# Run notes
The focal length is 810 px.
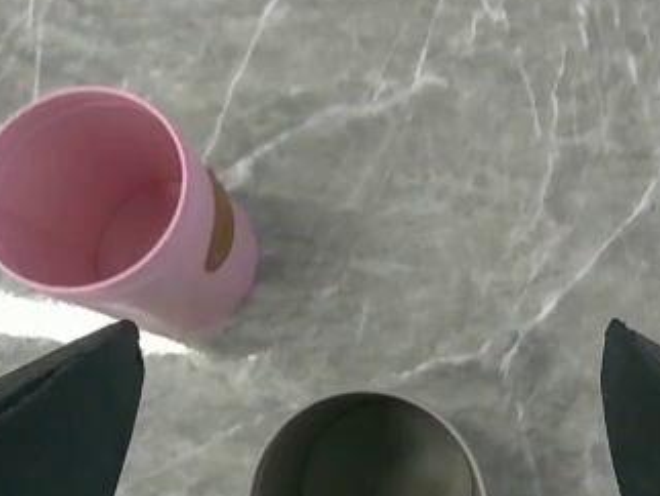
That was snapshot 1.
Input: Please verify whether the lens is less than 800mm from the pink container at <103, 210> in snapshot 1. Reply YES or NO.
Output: YES
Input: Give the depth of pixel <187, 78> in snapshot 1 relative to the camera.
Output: 573mm
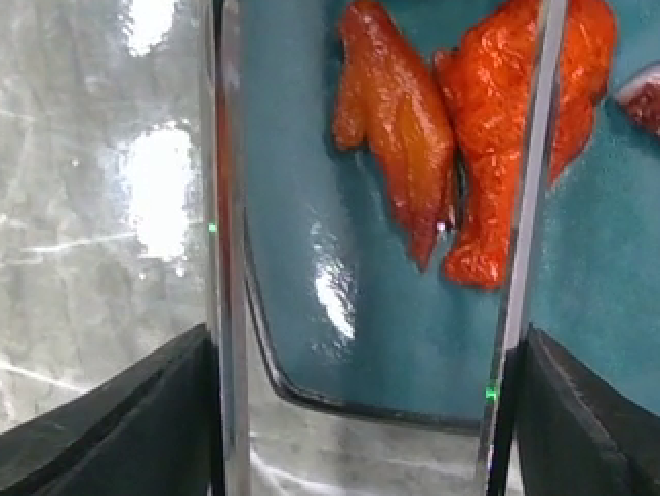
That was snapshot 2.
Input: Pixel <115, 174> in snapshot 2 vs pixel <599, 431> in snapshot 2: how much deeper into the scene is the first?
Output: 129mm
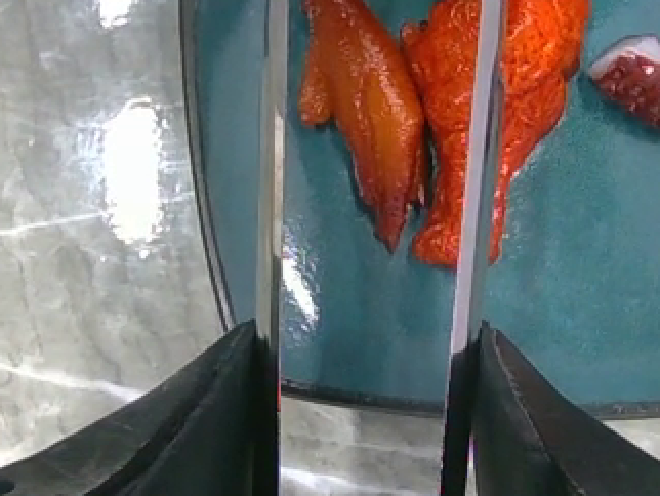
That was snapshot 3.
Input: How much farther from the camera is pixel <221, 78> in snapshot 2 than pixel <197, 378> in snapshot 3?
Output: 71mm
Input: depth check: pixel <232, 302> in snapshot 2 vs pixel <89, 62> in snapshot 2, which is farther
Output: Pixel <89, 62> in snapshot 2
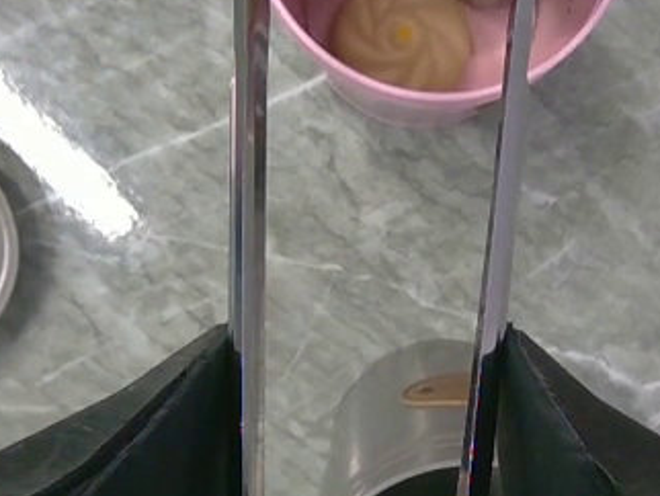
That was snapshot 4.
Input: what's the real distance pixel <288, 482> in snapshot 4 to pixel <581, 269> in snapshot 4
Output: 176mm
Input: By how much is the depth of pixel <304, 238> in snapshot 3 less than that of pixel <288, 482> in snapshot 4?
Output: 207mm
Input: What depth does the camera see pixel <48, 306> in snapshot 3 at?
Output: 214mm
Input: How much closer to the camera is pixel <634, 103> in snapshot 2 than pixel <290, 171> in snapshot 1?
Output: 366mm
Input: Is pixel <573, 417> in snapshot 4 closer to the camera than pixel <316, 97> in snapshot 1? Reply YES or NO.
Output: YES
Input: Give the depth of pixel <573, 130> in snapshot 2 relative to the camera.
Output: 181mm
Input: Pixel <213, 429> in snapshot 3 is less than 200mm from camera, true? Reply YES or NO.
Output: YES
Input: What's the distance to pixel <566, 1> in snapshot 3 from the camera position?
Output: 172mm
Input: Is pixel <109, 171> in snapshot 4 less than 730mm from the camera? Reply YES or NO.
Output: YES
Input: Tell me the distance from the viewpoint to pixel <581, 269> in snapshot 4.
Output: 374mm
